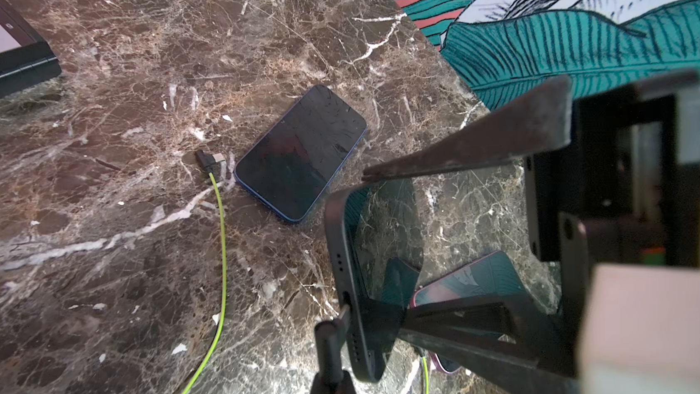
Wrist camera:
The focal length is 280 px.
**Question:** Give the 3D distance separating the blue-edged phone near (x=290, y=164) and the plug near (x=210, y=160). In cm, please. Reply in plain English.
**Answer:** As the crow flies, the blue-edged phone near (x=290, y=164) to the plug near (x=210, y=160) is 6.7 centimetres.

**Question:** To grasp the blue-edged phone, what opening width is needed, in cm? Reply in plain English.
**Answer:** The blue-edged phone is roughly 7.0 centimetres across.

**Question:** How far away from the viewer does the plug near (x=210, y=160) sit, in cm? Reply in plain English.
**Answer:** The distance from the camera to the plug near (x=210, y=160) is 23.0 centimetres.

